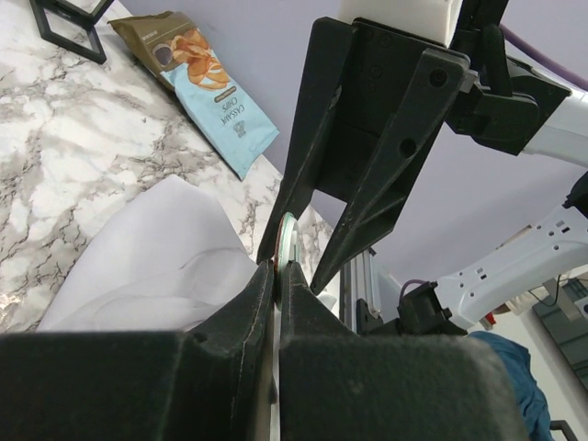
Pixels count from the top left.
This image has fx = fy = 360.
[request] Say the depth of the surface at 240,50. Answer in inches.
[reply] ~25.4 in
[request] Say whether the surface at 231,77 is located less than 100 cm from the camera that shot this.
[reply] Yep
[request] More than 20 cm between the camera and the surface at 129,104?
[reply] Yep
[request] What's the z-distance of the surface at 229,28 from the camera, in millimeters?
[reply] ~629 mm
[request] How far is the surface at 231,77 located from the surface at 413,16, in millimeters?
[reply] ~566 mm
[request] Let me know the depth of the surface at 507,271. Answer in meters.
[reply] ~0.439 m
